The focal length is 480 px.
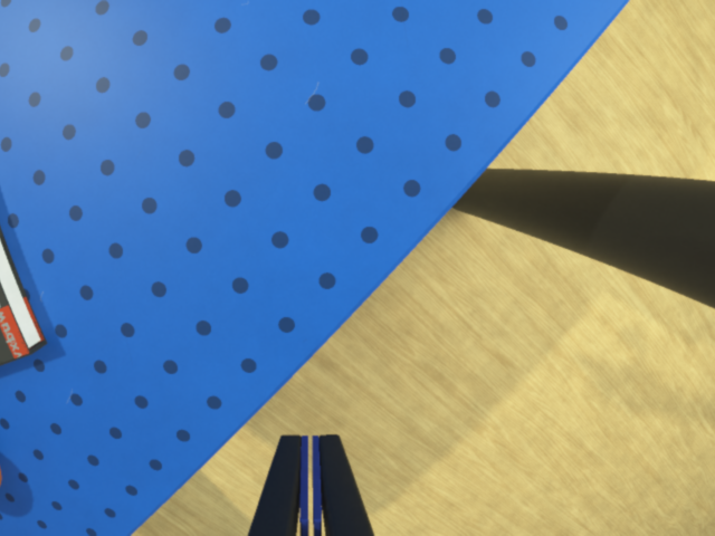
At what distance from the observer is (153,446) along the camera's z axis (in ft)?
0.588

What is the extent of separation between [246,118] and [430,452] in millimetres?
1074

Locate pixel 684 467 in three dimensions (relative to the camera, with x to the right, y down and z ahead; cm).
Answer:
(102.8, 61.0, 118.0)

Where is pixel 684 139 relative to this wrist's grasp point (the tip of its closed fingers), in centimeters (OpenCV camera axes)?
(82.0, -36.2, 84.4)

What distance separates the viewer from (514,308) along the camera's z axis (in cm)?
102.6

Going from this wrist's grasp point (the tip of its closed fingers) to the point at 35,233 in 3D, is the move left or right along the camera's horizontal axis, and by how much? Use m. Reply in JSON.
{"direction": "left", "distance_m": 0.112}

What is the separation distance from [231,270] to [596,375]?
3.750 ft

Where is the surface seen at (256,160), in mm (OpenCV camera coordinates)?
(-34, -37, 159)

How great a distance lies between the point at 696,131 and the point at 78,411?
4.318 feet

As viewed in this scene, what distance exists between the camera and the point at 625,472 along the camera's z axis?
1157mm

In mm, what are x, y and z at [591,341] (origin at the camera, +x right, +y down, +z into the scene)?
(562, 173, 1057)

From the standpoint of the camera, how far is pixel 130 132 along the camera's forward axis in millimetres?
154

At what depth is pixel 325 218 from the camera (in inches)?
6.50

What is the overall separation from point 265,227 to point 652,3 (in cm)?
122.7

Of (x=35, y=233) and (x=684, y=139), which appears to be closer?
(x=35, y=233)

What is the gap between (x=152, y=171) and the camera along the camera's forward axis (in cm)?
15.7

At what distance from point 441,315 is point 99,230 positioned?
90.7 cm

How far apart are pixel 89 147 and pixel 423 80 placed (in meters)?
0.122

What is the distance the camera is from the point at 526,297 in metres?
1.022

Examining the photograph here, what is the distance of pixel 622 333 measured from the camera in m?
1.061

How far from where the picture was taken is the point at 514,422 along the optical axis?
108.7 centimetres
